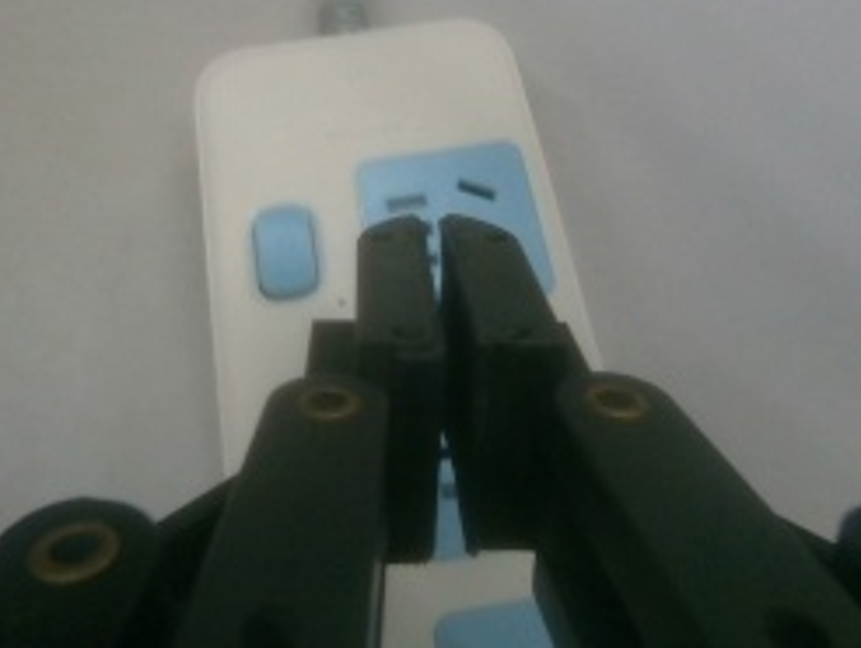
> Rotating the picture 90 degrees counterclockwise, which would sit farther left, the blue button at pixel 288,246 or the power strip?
the power strip
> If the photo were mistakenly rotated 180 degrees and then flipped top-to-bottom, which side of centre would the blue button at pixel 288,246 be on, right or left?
right
